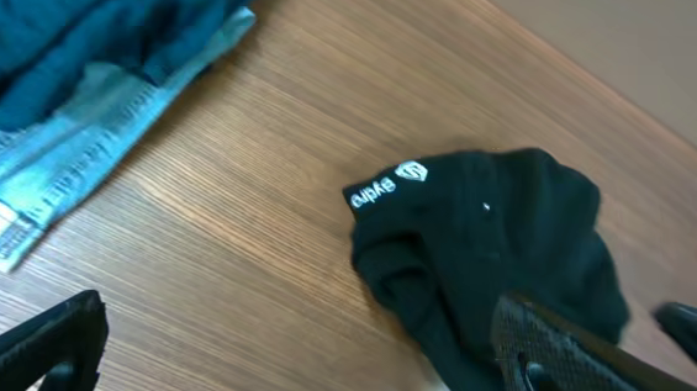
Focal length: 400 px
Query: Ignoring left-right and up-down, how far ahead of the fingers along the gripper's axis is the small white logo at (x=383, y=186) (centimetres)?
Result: I'd say 22.3 cm.
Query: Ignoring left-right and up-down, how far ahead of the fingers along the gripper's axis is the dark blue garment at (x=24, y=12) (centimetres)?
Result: I'd say 15.0 cm.
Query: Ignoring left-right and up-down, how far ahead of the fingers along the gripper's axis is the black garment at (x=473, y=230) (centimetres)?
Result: I'd say 20.9 cm.
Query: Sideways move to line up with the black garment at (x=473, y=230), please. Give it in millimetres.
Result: It's 143 mm right.
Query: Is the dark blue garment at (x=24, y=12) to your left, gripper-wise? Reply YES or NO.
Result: YES.
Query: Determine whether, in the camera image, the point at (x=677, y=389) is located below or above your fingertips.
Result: In the camera image, the point at (x=677, y=389) is below the fingertips.
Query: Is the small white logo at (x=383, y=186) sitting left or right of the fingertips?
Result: I'd say right.
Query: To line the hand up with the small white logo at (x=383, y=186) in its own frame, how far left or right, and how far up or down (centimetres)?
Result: It's 6.7 cm right and 8.7 cm down.
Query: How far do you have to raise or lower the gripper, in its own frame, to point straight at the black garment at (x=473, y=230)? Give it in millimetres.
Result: Move the gripper 121 mm down.
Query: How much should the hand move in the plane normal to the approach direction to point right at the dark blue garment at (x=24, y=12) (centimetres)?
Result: Go 14.5 cm left and 5.5 cm up.
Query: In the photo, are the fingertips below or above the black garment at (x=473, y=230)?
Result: In the photo, the fingertips are below the black garment at (x=473, y=230).
